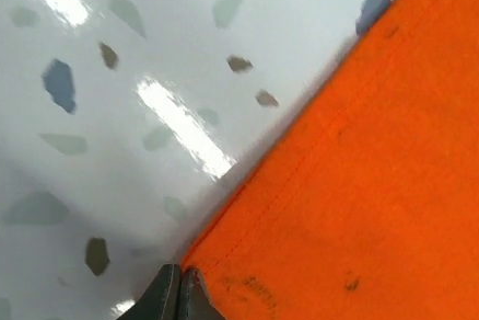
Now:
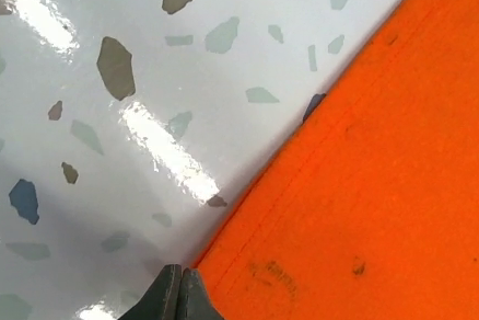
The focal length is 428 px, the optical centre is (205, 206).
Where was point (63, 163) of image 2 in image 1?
[102, 44]
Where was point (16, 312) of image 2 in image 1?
[52, 213]
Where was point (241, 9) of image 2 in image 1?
out of view
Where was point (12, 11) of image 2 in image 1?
out of view
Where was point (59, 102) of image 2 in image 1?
out of view
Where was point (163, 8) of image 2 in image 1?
out of view
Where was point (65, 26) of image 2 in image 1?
out of view
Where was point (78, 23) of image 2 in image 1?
out of view
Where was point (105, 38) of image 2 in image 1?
out of view
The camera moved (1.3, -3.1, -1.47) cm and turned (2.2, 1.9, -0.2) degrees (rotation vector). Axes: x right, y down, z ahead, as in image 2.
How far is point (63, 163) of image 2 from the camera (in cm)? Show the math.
Same point in image 1: (102, 44)
Lens distortion: small
Corrected for the turn = (102, 44) rotated by (-2.2, -1.9, 0.2) degrees = (89, 61)
Disparity in y = 61 - 163 = -102 px
Pixels from centre = 61 - 206 = -145 px
Depth = (focal length * move down - pixels from centre * move ahead) / disparity = (428 * (-3.1) - (-145) * (-1.47)) / (-102) = (-1326.8 - 213.15) / (-102) = -1539.95 / (-102) = 15.1 cm
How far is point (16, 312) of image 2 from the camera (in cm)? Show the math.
Same point in image 1: (52, 213)
Lens distortion: small
Corrected for the turn = (52, 213) rotated by (-2.2, -1.9, 0.2) degrees = (36, 229)
Disparity in y = 229 - 312 = -83 px
Pixels from centre = 229 - 206 = 23 px
Depth = (focal length * move down - pixels from centre * move ahead) / disparity = (428 * (-3.1) - 23 * (-1.47)) / (-83) = (-1326.8 - (-33.81)) / (-83) = -1292.99 / (-83) = 15.6 cm
